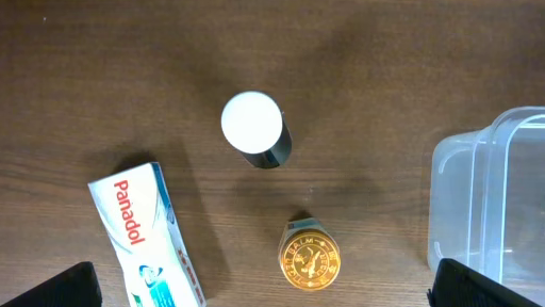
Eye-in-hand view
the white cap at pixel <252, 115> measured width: 3.0 centimetres.
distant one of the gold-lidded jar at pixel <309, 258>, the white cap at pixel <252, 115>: The gold-lidded jar.
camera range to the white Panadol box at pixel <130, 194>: 25.2 centimetres.
